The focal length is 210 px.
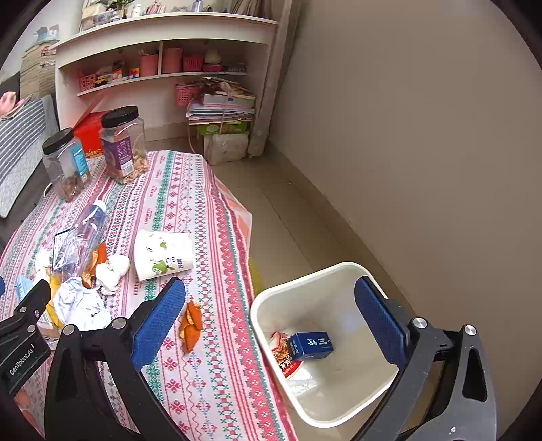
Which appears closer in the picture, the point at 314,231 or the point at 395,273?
the point at 395,273

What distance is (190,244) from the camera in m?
0.274

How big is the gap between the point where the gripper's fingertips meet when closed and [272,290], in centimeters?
17.9

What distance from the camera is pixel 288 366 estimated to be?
389 millimetres

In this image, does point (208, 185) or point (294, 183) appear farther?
point (294, 183)

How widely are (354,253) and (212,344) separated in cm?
61.1

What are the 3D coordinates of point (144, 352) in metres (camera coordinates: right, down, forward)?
(-0.049, 0.051, 0.058)

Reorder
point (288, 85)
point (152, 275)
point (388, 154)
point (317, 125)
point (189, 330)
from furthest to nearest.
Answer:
point (288, 85) → point (317, 125) → point (388, 154) → point (152, 275) → point (189, 330)

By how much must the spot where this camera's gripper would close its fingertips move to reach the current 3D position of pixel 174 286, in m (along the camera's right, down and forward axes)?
(-0.051, -0.003, -0.034)

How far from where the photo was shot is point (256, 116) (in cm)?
93.6

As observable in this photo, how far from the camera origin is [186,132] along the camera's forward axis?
1.196m

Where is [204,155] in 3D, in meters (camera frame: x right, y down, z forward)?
(-0.350, -0.348, 1.025)

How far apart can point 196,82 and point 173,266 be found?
1.143 metres

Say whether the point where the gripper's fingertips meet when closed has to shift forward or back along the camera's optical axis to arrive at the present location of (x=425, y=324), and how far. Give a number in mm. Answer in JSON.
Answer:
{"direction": "back", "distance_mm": 71}

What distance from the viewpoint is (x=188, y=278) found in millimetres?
287

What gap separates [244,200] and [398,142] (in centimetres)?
62.0

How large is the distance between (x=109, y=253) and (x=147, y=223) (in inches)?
3.75

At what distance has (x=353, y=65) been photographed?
1.721 ft

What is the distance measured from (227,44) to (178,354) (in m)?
1.327

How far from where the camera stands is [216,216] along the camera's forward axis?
1.281 feet

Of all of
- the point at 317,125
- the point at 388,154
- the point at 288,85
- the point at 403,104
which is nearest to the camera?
the point at 403,104

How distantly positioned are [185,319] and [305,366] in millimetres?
329

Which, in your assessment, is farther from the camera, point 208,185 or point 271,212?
point 271,212

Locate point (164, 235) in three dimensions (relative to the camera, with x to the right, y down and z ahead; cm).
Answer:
(-15.2, 2.0, 27.0)

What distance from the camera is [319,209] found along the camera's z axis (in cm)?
85.3

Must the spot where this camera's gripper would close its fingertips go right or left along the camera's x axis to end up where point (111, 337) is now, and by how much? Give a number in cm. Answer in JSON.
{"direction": "left", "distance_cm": 6.1}

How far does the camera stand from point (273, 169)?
1063 millimetres
